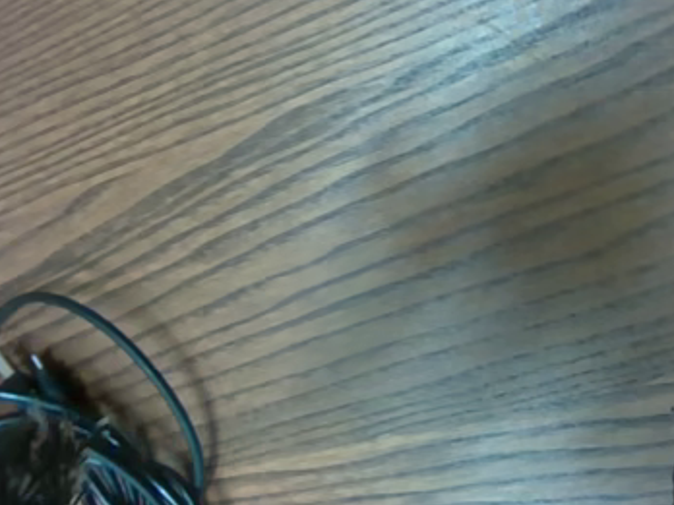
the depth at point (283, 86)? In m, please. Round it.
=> Close to 0.21 m.
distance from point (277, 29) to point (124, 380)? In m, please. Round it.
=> The distance is about 0.15 m.
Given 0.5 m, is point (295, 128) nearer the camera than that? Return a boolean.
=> True
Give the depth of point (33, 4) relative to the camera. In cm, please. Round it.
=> About 23 cm.
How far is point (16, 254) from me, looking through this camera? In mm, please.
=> The depth is 258 mm.
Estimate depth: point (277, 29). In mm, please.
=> Roughly 205 mm.
